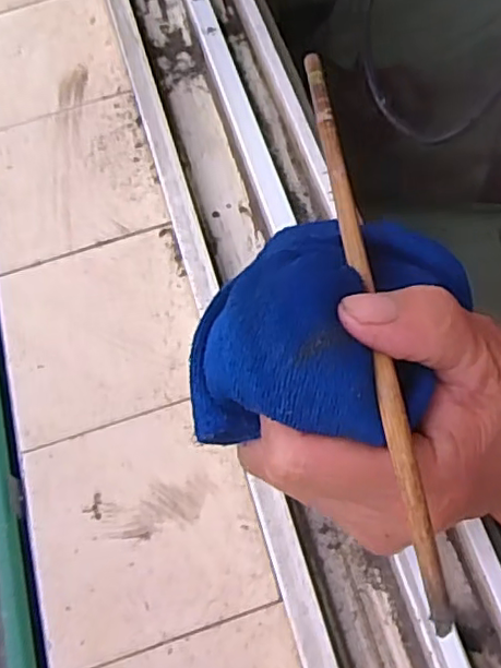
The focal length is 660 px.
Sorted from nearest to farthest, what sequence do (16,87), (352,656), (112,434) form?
(352,656), (112,434), (16,87)

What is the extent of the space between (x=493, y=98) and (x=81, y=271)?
89.0 cm

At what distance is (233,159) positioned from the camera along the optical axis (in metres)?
0.36

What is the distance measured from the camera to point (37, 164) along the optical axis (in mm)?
393

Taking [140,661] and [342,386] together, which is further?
[140,661]

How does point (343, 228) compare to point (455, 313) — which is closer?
point (455, 313)

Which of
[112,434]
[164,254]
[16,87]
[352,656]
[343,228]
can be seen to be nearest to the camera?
[343,228]

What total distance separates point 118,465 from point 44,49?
27.4cm

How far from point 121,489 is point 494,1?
0.91 m

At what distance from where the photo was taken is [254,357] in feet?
0.58

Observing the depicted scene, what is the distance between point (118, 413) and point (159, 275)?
0.251 feet

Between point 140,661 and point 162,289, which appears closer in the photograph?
point 140,661

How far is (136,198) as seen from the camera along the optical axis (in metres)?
0.38

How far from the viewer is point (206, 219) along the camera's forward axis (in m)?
0.34

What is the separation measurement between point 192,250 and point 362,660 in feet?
0.61

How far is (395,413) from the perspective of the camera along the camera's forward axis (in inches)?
6.88

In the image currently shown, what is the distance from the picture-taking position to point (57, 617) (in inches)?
11.70

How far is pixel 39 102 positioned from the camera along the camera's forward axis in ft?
1.35

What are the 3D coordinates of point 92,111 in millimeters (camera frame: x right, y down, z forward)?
(-95, -134, 404)

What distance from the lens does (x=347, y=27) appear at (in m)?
0.94

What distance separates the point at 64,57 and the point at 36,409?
0.23 metres

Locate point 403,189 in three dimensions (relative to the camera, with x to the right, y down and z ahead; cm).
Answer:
(29.2, -27.7, 124.0)

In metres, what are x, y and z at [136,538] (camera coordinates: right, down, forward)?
(-0.050, 0.091, 0.307)
